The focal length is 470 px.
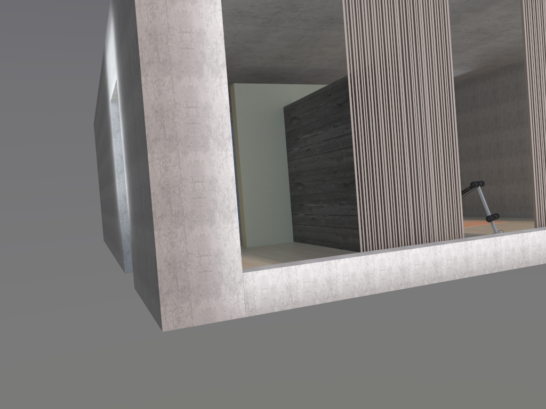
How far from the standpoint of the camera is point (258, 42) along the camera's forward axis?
6.13 meters

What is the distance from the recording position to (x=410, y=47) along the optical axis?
13.4 ft

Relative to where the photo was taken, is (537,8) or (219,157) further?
(537,8)

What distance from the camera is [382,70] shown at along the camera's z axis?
399 centimetres

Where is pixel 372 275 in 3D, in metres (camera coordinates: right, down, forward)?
(0.78, 0.55, 3.70)

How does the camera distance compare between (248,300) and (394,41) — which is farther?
(394,41)

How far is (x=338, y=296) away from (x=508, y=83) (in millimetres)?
6935

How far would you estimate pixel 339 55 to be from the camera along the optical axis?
7.04 m

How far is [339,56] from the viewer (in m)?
7.10

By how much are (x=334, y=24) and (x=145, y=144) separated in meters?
3.49

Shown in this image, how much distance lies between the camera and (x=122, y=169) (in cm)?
580

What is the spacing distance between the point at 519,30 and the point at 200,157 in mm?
5495

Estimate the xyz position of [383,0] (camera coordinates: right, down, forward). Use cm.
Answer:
(93, -172, 399)

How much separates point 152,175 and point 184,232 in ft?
1.41

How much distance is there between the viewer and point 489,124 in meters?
9.08

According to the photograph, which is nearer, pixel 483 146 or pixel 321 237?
pixel 321 237

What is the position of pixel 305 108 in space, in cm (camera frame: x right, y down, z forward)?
(47, -137, 678)

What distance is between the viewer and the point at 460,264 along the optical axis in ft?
13.2

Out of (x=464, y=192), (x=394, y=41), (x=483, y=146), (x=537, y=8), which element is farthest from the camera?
(x=483, y=146)

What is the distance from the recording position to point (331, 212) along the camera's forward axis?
6313mm

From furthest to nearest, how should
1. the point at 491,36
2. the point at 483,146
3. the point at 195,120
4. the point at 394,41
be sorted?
the point at 483,146, the point at 491,36, the point at 394,41, the point at 195,120

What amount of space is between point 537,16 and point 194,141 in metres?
3.77

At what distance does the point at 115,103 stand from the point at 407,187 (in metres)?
3.68
